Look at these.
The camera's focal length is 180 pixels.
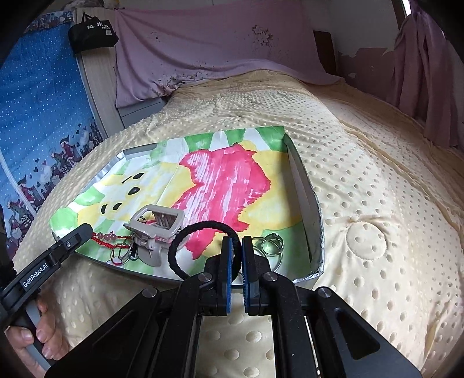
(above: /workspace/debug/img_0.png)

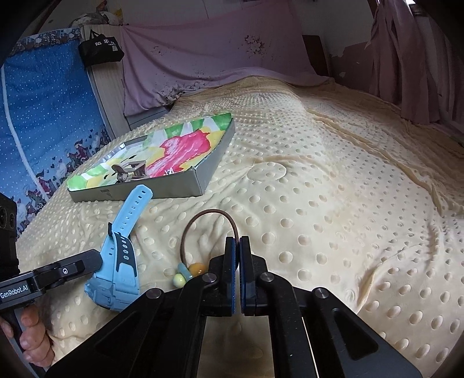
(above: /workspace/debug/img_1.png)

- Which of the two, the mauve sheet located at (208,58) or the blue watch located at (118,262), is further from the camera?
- the mauve sheet
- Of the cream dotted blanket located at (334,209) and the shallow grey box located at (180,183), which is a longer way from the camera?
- the shallow grey box
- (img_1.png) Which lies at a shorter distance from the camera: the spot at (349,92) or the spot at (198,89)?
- the spot at (349,92)
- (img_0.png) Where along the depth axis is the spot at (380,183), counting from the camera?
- approximately 19.8 cm
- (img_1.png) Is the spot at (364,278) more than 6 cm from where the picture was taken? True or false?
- true
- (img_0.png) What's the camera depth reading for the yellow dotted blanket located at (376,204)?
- approximately 17.0 cm
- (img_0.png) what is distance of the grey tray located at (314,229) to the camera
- approximately 13.6 cm
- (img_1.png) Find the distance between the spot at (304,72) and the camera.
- approximately 115.8 cm
